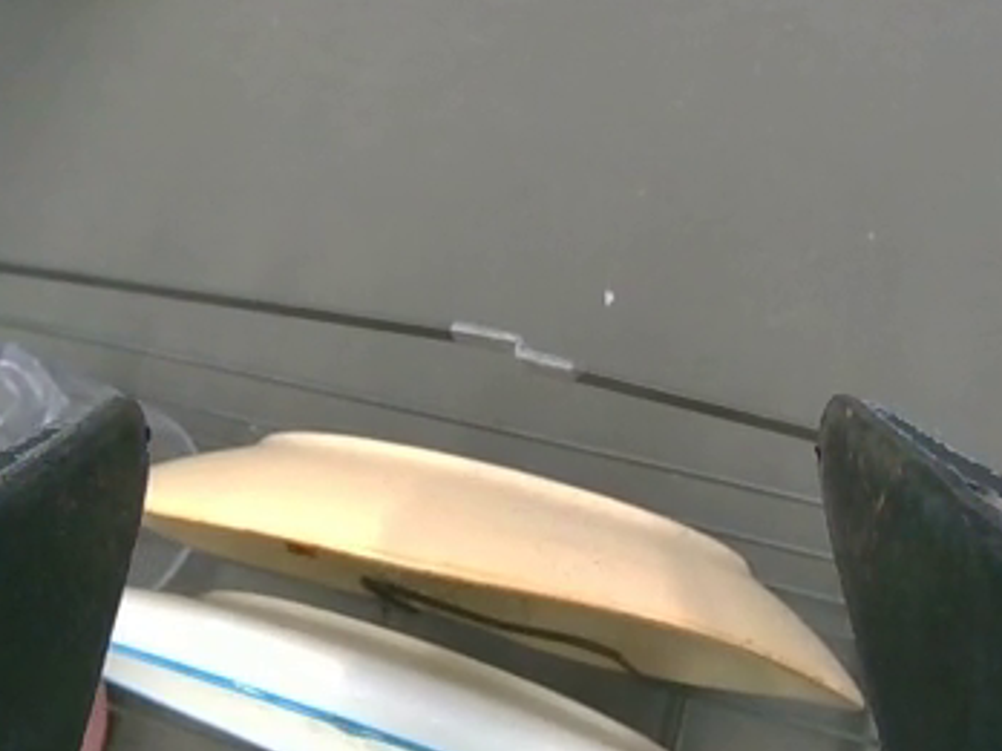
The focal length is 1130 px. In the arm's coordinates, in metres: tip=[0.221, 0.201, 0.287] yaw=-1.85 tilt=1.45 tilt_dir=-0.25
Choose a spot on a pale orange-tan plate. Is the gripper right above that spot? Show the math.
Pale orange-tan plate: pixel (571, 571)
Going straight down, the gripper lands at: (576, 593)
Error right in the picture ≈ -0.001 m
Error up in the picture ≈ 0.005 m
Picture right, in the arm's axes = (cos(yaw), sin(yaw)) = (cos(-1.85), sin(-1.85)) = (-0.276, -0.961)
Picture up, in the arm's axes = (-sin(yaw), cos(yaw)) = (0.961, -0.276)
Move = error right · picture right + error up · picture up = -0.001 · (-0.276, -0.961) + 0.005 · (0.961, -0.276) = (0.005, 0.000) m
Target = tip + move = (0.221, 0.201) + (0.005, 0.000) = (0.226, 0.201) m
Length of the move = √(0.005² + 0.000²) = 0.005 m
Lined up (within 0.02 m)? 0.005 < 0.02, so yes
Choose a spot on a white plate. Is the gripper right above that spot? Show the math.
White plate: pixel (384, 709)
Going straight down, the gripper lands at: (576, 593)
Error right in the picture ≈ -0.035 m
Error up in the picture ≈ -0.020 m
Picture right, in the arm's axes = (cos(yaw), sin(yaw)) = (cos(-1.85), sin(-1.85)) = (-0.276, -0.961)
Picture up, in the arm's axes = (-sin(yaw), cos(yaw)) = (0.961, -0.276)
Move = error right · picture right + error up · picture up = -0.035 · (-0.276, -0.961) + (-0.020) · (0.961, -0.276) = (-0.010, 0.039) m
Target = tip + move = (0.221, 0.201) + (-0.010, 0.039) = (0.211, 0.240) m
Length of the move = √((-0.010)² + 0.039²) = 0.040 m
Lined up (within 0.02 m)? 0.040 ≥ 0.02, so no
